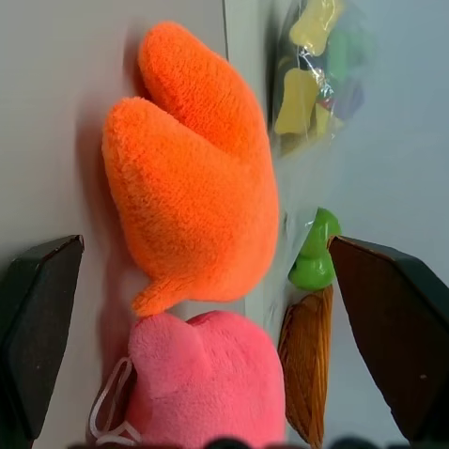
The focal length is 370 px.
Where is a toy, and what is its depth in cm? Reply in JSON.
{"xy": [188, 162], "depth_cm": 10.9}
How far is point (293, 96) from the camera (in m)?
0.335
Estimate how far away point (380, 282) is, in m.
0.078
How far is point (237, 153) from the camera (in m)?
0.128
